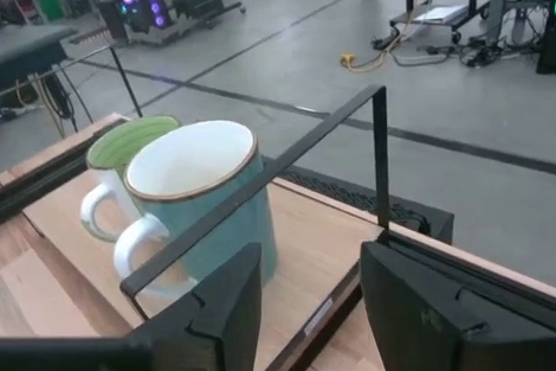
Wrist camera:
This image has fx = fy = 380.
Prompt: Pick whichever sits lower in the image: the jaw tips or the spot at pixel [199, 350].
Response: In the image, the spot at pixel [199, 350] appears lower than the jaw tips.

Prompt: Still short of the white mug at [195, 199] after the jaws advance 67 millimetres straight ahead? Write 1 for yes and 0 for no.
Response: 1

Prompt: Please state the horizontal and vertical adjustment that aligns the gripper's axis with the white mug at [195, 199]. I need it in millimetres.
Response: Shift 60 millimetres left and 33 millimetres down.

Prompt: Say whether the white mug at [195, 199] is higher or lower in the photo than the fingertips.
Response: The white mug at [195, 199] is higher in the photo.

